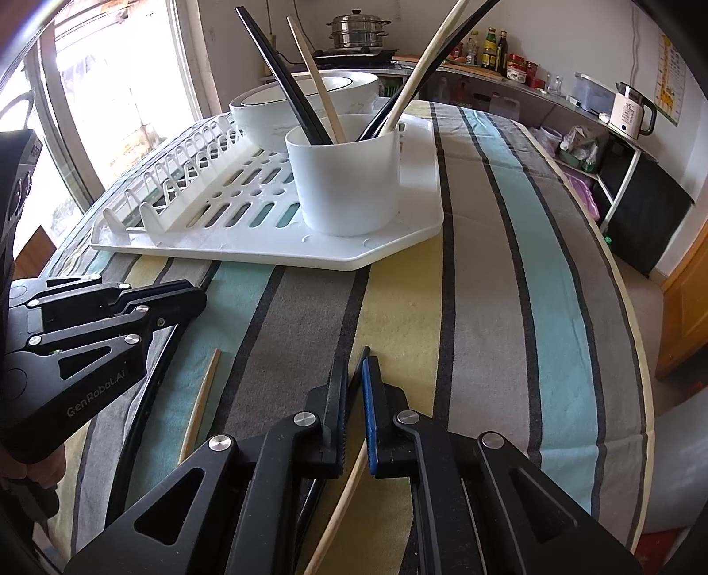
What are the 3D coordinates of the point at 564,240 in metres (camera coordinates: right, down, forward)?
(0.179, -0.047, 0.174)

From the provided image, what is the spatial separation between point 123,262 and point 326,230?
0.205 metres

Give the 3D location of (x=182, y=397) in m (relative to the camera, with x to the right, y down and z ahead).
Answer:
(-0.093, 0.055, 0.121)

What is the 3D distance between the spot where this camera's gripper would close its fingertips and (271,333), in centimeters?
4.9

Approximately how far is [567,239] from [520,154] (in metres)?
0.166

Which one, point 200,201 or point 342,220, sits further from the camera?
point 200,201

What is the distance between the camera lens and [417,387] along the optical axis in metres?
0.122

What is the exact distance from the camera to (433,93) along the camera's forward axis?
1.024 metres

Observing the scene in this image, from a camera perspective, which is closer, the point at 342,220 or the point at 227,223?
the point at 342,220

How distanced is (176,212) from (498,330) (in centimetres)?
27.0

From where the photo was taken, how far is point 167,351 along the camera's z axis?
0.447ft

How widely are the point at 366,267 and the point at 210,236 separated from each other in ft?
0.388

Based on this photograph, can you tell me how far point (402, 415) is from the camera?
7.9 centimetres

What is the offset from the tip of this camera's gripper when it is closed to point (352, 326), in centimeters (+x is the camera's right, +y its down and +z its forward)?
(-0.1, -2.1, 1.4)

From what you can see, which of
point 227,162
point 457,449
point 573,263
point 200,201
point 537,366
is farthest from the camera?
point 227,162

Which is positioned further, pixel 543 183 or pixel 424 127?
pixel 424 127

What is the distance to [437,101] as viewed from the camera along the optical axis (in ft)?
3.456

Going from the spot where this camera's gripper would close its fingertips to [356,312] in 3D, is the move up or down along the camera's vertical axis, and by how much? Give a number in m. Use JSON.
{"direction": "up", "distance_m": 0.028}

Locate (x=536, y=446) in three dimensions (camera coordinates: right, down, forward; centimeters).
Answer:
(9.1, 7.4, 9.6)

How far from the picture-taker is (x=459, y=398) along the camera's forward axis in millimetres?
116

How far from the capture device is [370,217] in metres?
0.156

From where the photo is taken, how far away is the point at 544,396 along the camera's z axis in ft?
0.362

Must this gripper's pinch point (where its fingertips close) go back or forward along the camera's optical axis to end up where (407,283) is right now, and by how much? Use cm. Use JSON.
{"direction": "forward", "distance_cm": 2.9}

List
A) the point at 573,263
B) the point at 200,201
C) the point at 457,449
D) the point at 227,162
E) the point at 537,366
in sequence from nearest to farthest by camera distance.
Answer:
the point at 457,449
the point at 537,366
the point at 573,263
the point at 200,201
the point at 227,162

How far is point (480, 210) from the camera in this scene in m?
0.197

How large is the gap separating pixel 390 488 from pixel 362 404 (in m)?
0.042

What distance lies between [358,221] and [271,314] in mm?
74
